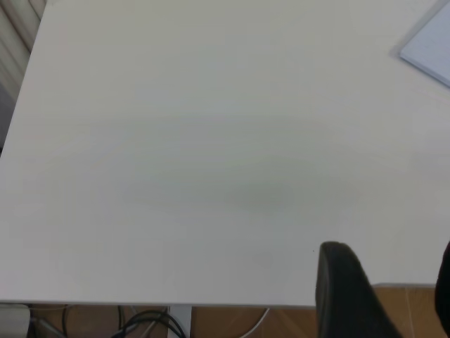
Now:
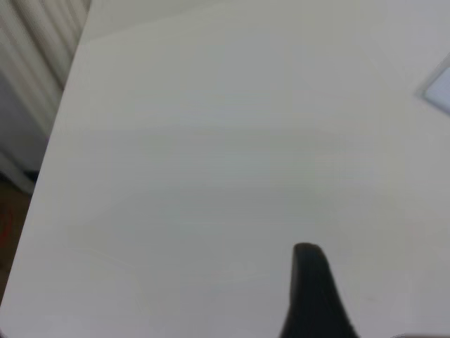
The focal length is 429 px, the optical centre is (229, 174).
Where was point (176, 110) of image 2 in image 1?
[148, 69]
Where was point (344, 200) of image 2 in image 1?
[318, 157]
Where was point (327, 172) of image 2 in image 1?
[301, 130]
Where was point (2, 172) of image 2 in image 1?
out of view
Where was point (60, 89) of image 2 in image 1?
[27, 52]
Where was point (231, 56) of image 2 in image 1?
[205, 15]
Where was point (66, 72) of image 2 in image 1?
[33, 33]
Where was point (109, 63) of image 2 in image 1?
[77, 22]
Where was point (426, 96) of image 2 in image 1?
[401, 55]
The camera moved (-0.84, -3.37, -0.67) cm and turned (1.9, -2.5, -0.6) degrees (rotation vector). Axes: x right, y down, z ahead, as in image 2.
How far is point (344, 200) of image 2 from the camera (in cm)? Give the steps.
Match in image 1: (318, 157)
Lens distortion: small
Corrected for the turn = (318, 157) rotated by (-1.9, 2.5, 0.6) degrees = (338, 172)
Parallax in y = 172 - 200 = -28 px
Pixels from centre = 172 - 174 = -2 px
Depth = (focal length × move down - pixels from centre × move ahead) / parallax = (429 × (-3.37) - (-2) × (-0.67)) / (-28) = (-1445.73 - 1.34) / (-28) = -1447.07 / (-28) = 51.7 cm
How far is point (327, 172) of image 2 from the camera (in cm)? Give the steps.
Match in image 1: (301, 130)
Lens distortion: small
Corrected for the turn = (301, 130) rotated by (-1.9, 2.5, 0.6) degrees = (321, 145)
Parallax in y = 145 - 172 = -27 px
Pixels from centre = 145 - 174 = -29 px
Depth = (focal length × move down - pixels from centre × move ahead) / parallax = (429 × (-3.37) - (-29) × (-0.67)) / (-27) = (-1445.73 - 19.43) / (-27) = -1465.16 / (-27) = 54.3 cm
